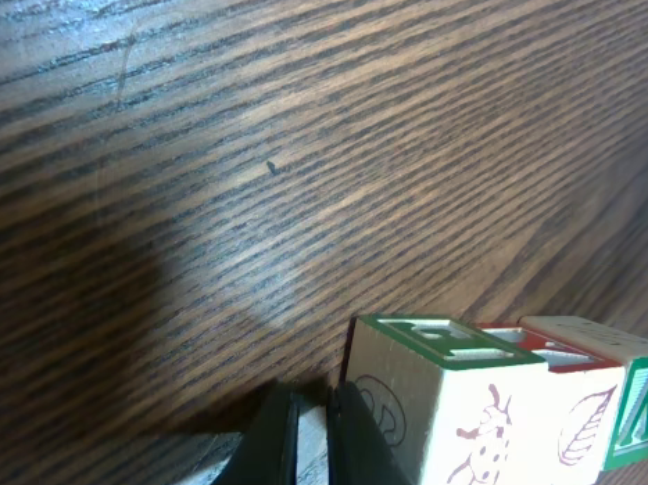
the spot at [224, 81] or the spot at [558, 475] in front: The spot at [224, 81]
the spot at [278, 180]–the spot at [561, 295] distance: 0.103 m
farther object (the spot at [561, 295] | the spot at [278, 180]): The spot at [561, 295]
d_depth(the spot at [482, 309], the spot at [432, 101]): 0.022 m
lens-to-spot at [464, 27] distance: 0.103 m
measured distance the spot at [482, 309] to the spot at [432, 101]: 0.058 m
